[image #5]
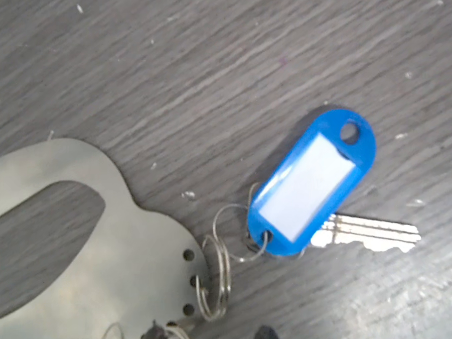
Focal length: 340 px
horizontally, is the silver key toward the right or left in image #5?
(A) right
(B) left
A
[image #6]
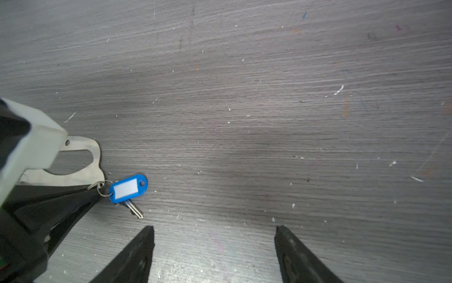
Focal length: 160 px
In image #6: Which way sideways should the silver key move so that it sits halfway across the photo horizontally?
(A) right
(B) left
A
